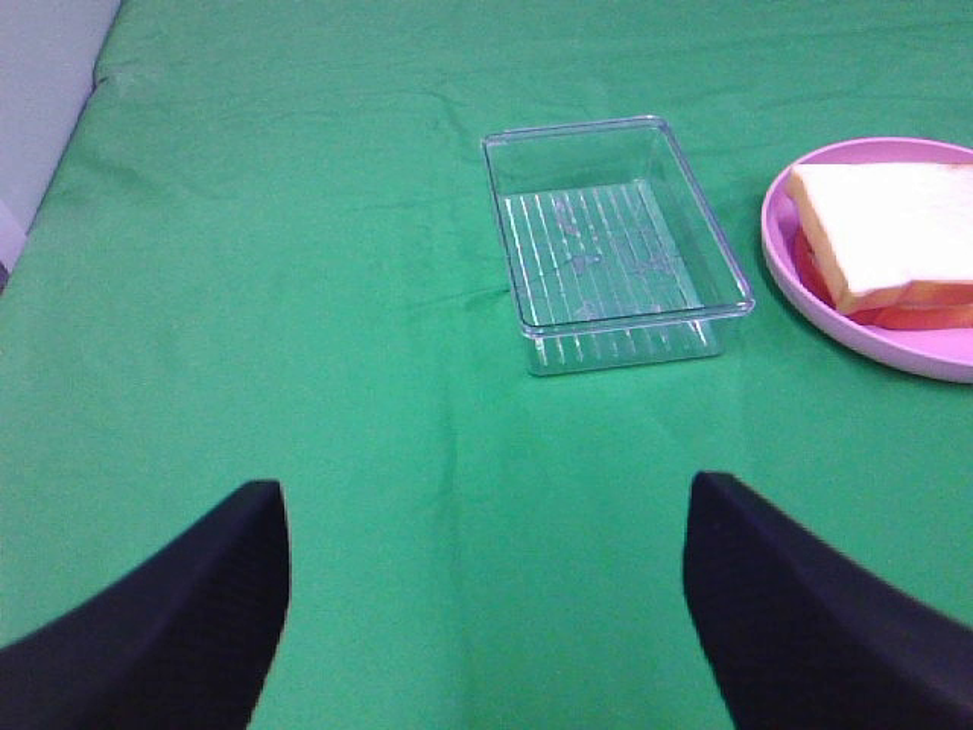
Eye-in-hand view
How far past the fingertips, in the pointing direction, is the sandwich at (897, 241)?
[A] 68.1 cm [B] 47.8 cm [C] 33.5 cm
C
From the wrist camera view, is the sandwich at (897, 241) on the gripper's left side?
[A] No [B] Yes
A
